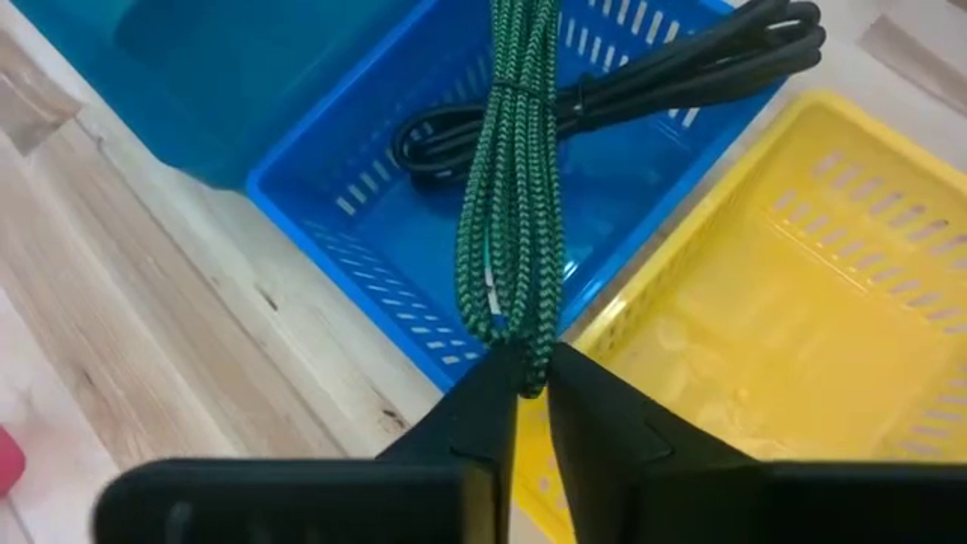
Q: Say whether the yellow basket seen at (786,319) is left of the gripper.
A: No.
Q: Along the approach direction, how far is the yellow basket seen at (786,319) past the fingertips? No need to be exact. Spell it out.
A: Seventy-five millimetres.
Q: How far off are the gripper fingertips from the blue basket seen at (364,227)? No need to be exact. Spell it out.
A: One hundred thirty millimetres.
